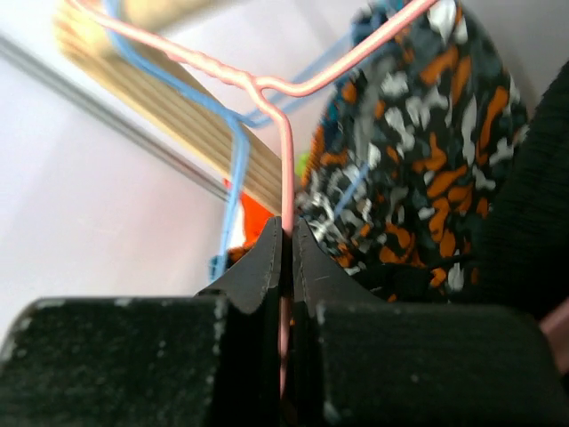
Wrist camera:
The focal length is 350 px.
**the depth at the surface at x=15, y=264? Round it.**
63 cm.

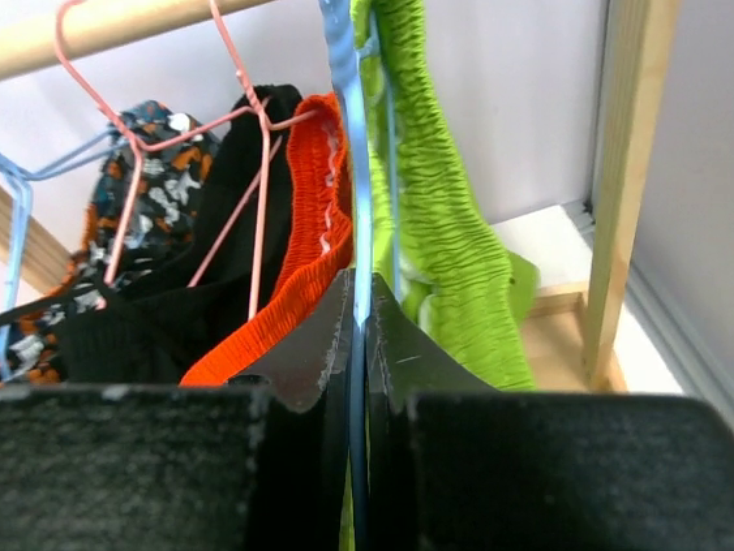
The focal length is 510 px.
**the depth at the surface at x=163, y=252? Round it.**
48 cm.

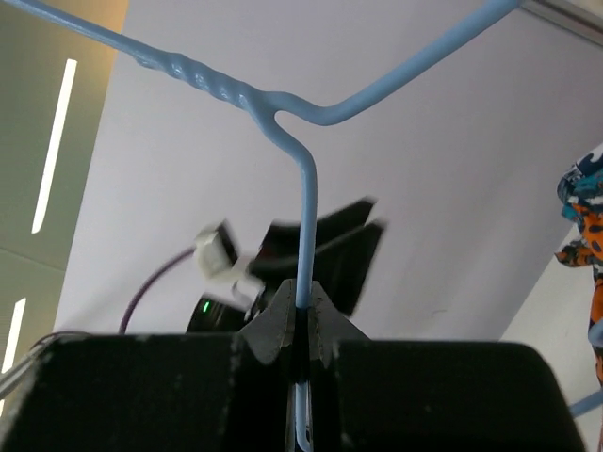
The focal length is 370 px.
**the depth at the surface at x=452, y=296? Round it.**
82 cm.

